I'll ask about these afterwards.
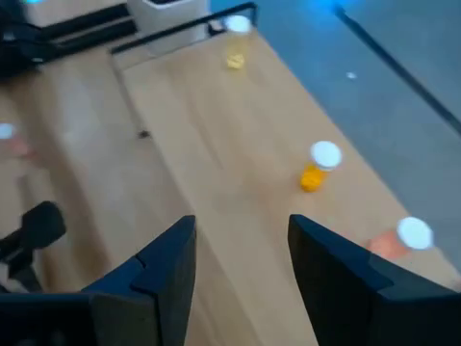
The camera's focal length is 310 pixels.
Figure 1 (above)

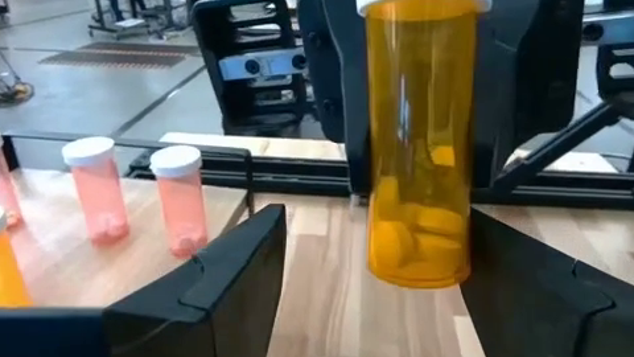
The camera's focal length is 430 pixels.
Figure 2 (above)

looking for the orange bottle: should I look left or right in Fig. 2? right
